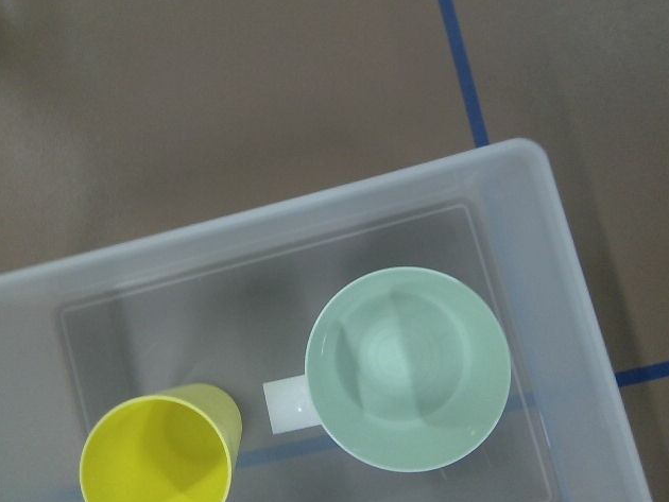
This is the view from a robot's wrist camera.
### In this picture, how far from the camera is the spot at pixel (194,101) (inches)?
Approximately 13.8 inches

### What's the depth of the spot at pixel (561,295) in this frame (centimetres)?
Approximately 25.7 centimetres

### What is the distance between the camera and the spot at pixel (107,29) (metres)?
Approximately 0.355 metres

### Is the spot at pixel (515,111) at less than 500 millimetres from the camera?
Yes

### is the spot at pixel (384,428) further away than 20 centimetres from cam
Yes

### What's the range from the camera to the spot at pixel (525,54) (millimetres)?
Approximately 348 millimetres

